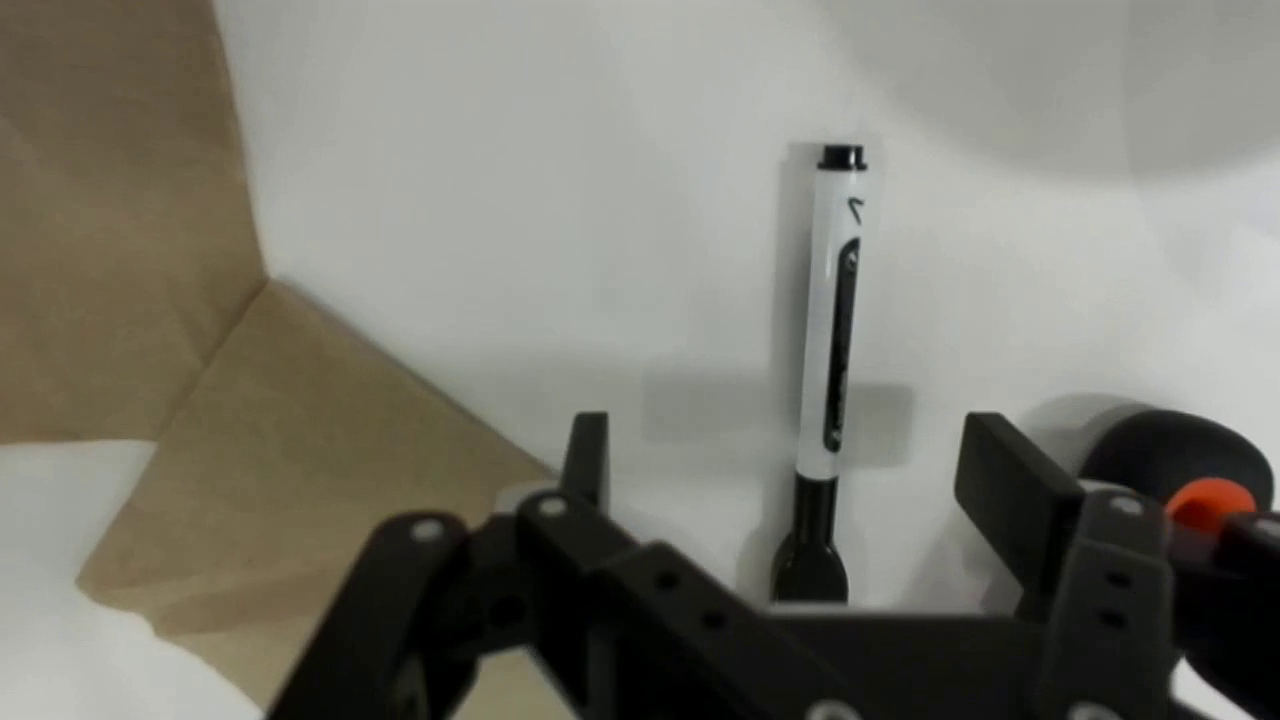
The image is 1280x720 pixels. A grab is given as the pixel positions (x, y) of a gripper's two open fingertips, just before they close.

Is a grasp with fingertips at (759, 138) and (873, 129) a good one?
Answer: No

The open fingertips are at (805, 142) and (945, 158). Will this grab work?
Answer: No

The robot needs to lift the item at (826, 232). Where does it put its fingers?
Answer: [[751, 391], [882, 394]]

